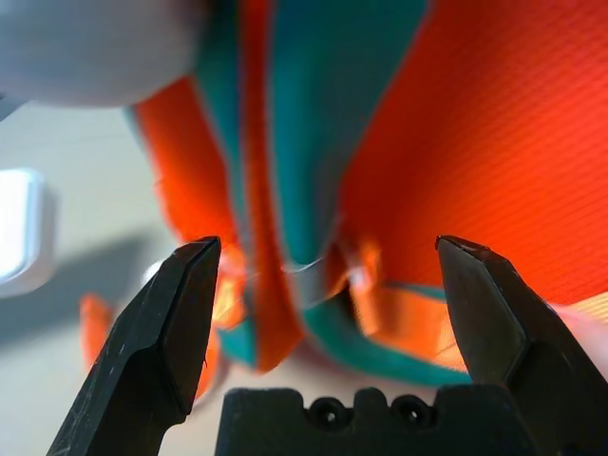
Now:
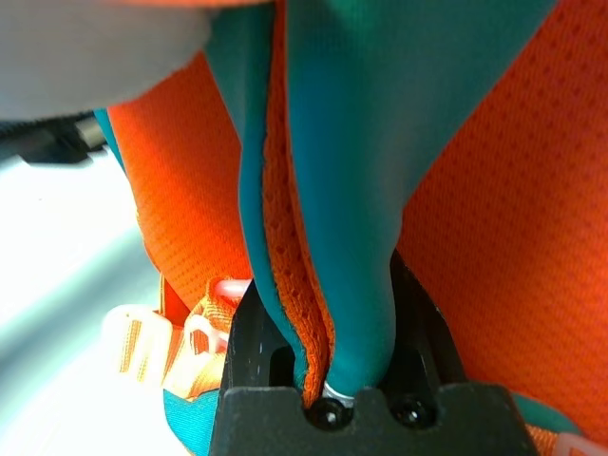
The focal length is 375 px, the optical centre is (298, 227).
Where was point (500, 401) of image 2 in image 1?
on the gripper
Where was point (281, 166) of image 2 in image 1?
moved
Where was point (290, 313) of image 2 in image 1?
moved
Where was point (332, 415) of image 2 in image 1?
on the gripper
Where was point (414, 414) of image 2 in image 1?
on the gripper
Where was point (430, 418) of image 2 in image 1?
on the gripper
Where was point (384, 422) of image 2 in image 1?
on the gripper
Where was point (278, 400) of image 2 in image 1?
on the gripper
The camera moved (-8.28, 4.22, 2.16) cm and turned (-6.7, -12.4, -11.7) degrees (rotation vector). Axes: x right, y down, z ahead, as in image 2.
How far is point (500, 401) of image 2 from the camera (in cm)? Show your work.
Match in image 1: it moves with the camera, so can't triangulate
Depth by eye ≈ 6.1 cm
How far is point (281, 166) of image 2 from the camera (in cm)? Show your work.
Match in image 1: it moved, so can't triangulate
Depth by eye ≈ 6.1 cm
